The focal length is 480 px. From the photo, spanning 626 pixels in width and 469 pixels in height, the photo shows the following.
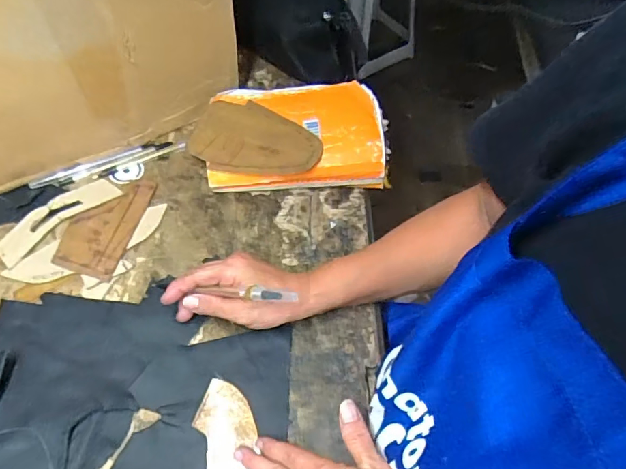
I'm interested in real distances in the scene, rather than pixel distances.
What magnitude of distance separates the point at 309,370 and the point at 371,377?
58 mm

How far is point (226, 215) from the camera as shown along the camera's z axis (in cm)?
53.7

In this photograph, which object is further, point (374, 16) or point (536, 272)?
point (374, 16)

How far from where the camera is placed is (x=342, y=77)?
69.7 centimetres

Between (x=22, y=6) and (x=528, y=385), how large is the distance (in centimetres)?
47.8

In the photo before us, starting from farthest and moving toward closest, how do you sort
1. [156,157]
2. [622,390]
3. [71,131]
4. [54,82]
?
[156,157]
[71,131]
[54,82]
[622,390]

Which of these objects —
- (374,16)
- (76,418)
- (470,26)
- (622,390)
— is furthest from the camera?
(470,26)

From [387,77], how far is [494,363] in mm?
1735

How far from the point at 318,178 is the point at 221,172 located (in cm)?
11.0

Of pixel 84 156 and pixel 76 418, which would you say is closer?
pixel 76 418

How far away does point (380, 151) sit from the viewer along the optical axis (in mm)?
532

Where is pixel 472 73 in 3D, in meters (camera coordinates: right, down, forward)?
(0.657, -0.663, 1.967)

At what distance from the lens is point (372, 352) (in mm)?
448

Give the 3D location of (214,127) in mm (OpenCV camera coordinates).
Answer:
(-117, -126, 566)

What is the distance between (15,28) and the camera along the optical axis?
417 millimetres

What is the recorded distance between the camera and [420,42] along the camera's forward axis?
191.3 cm

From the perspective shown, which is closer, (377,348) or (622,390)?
(622,390)

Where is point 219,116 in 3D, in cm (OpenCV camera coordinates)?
(-11.2, -14.1, 57.4)

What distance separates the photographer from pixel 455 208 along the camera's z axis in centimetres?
44.1

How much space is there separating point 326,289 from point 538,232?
0.694 ft

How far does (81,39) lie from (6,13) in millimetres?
65

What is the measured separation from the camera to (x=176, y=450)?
39.1 cm

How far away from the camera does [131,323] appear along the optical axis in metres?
0.454
